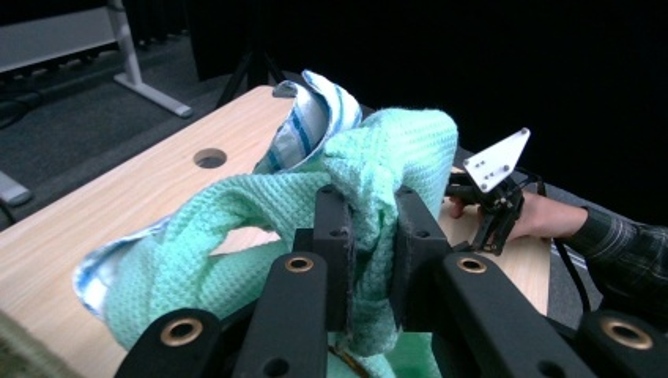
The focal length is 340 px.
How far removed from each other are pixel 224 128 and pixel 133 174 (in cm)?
16.7

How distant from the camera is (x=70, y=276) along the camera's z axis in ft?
1.202

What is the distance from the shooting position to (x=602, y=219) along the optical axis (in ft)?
1.475

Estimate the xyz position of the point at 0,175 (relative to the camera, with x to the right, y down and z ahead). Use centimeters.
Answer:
(-120.2, -4.9, 122.6)

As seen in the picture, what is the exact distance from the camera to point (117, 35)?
1.575 meters

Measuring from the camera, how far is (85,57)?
184.2 cm

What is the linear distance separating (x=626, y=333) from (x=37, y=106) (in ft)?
6.948

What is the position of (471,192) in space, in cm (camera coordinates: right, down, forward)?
(19.4, 0.5, 48.1)

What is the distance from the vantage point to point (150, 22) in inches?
82.35

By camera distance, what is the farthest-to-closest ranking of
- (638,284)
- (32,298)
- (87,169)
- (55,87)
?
(55,87) > (87,169) > (638,284) > (32,298)

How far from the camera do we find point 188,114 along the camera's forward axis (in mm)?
1691

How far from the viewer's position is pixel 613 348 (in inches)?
2.06

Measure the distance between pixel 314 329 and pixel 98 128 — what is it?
1851 millimetres

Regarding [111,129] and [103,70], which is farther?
[103,70]

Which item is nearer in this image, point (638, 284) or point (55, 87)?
point (638, 284)

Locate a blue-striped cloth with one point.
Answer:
(311, 126)

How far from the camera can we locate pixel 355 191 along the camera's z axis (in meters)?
0.090

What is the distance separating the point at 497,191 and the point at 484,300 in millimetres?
397
